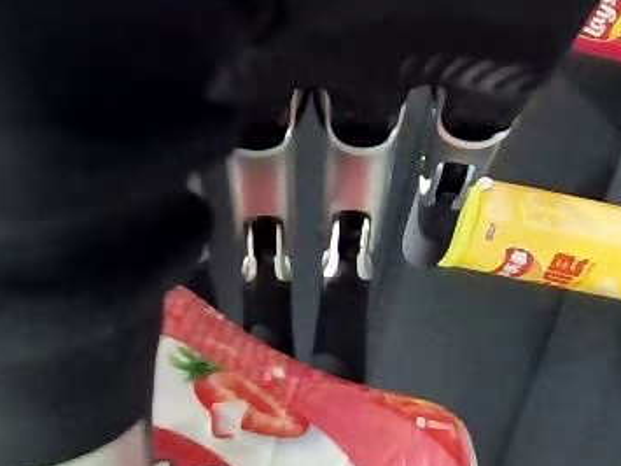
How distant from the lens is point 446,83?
0.088m

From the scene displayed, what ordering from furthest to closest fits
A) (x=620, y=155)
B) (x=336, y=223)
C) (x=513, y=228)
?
1. (x=620, y=155)
2. (x=513, y=228)
3. (x=336, y=223)

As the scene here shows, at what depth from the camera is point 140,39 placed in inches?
1.94

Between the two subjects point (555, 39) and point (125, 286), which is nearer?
point (125, 286)

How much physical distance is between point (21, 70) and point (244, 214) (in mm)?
113

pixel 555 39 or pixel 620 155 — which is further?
pixel 620 155

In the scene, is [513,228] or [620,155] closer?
[513,228]

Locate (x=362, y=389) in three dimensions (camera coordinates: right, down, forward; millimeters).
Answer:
(11, 32, 107)

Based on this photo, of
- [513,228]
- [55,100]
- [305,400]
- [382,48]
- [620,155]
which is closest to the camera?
[55,100]

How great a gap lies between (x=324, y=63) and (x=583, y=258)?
33.9 centimetres

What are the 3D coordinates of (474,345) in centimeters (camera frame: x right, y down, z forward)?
(17.4, 12.1, 57.0)

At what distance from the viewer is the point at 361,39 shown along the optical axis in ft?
0.239

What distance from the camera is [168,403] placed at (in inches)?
3.81

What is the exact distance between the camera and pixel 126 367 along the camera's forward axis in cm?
5.9

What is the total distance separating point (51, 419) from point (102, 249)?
0.021 metres

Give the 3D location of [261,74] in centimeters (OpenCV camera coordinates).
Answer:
(-0.6, -1.9, 6.8)

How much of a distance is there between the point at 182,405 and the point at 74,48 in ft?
0.233

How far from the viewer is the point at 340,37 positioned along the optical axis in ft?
0.235

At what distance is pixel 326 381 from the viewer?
10.8cm

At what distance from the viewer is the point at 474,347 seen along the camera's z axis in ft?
1.868

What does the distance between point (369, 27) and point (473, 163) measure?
0.077 meters

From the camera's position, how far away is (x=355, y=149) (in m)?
0.143
